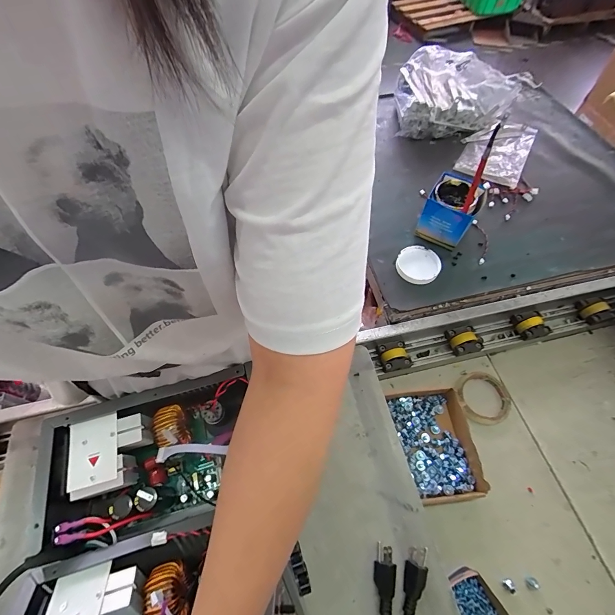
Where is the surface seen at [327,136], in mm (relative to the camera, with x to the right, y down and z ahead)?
(10, -84, 160)

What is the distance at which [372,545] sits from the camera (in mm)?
439

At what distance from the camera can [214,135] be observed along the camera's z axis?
14.9cm

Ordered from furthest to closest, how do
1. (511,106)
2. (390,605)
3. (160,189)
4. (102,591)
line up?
(511,106) → (390,605) → (102,591) → (160,189)

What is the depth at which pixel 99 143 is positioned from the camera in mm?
152

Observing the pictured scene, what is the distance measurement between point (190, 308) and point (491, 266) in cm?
63.2

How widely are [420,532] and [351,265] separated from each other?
1.440 feet

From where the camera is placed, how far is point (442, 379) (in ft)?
2.084

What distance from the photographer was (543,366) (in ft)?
2.152

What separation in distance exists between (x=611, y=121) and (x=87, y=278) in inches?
81.12

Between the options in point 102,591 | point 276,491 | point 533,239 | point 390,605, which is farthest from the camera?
point 533,239

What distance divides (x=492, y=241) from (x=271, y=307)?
676 millimetres

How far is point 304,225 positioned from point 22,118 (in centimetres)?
12.6

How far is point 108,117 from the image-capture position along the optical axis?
138 millimetres

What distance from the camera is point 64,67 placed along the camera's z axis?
12.5 centimetres

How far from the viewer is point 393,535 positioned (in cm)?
44.7

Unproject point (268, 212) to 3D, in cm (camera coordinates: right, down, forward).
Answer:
(-2.0, -5.0, 17.1)

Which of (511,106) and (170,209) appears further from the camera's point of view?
(511,106)

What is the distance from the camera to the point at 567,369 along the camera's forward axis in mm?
655

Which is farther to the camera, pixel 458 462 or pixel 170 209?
pixel 458 462

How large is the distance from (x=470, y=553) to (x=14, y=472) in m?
0.697

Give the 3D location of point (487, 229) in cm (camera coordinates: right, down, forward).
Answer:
(40.0, -17.4, 72.5)

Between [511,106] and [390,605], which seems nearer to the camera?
[390,605]
